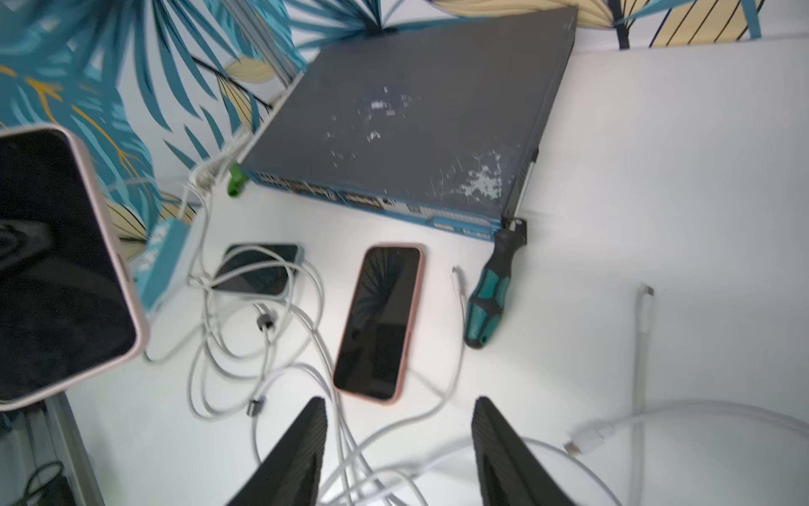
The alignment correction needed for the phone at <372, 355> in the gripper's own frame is 3 cm to the left and 12 cm down.
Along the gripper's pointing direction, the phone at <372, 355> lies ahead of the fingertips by 14 cm.
